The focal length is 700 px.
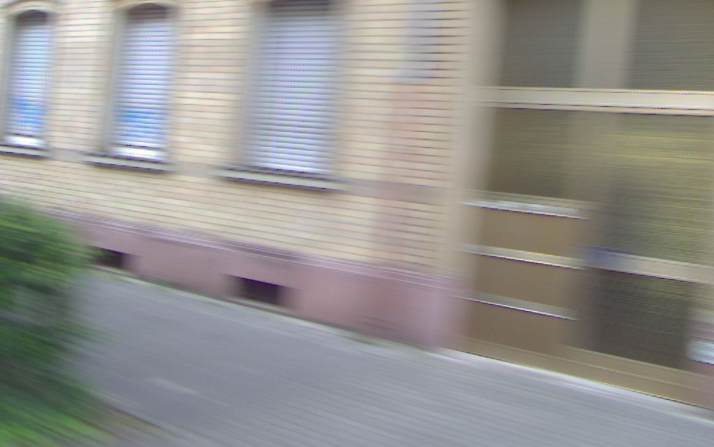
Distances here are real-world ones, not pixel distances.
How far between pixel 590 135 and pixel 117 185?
19.1 ft

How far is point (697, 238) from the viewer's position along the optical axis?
5.54 meters

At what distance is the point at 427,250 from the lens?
6.58 m

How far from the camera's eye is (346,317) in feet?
22.7

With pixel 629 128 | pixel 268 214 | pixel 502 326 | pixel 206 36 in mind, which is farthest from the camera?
pixel 206 36

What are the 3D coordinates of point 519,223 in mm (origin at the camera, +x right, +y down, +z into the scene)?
(1479, 4, 6332)

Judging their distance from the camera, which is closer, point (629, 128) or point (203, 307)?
point (629, 128)

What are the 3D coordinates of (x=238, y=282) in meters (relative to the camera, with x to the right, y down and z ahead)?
(-1.32, 0.63, 7.82)

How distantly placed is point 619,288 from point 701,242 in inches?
29.1

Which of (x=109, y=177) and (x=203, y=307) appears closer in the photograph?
(x=203, y=307)

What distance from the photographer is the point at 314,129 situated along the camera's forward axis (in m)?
7.52

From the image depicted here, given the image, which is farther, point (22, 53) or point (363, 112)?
point (22, 53)

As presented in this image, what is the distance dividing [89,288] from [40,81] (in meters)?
3.79

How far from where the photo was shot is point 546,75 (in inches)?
244

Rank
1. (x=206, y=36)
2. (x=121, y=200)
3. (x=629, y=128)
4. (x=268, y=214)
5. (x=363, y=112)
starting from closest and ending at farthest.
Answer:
(x=629, y=128) → (x=363, y=112) → (x=268, y=214) → (x=206, y=36) → (x=121, y=200)

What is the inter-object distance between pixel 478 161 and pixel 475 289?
3.81ft

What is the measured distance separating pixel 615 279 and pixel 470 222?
1.39 m

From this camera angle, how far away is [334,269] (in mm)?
7023

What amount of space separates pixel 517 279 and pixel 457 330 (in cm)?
75

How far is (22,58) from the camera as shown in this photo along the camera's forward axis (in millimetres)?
10288

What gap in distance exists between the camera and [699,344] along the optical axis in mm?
5520

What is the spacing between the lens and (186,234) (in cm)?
818

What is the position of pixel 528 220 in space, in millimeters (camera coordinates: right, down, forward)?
(1555, -27, 6298)
